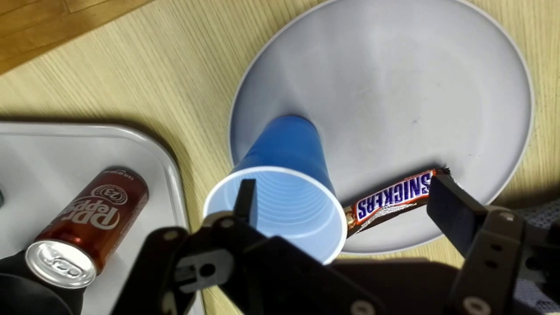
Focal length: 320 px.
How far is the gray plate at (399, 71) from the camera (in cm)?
26.7
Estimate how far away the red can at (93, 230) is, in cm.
26.7
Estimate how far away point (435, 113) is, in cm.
28.4
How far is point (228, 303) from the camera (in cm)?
43.6
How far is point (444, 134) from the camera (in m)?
0.293
